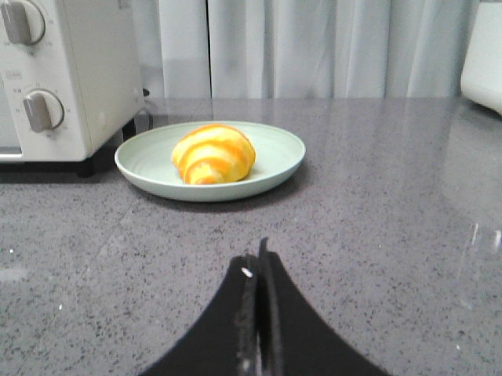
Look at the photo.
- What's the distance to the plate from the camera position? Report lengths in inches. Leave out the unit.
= 16.9
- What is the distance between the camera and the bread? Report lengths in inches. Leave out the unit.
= 13.8
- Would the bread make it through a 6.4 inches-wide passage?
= yes
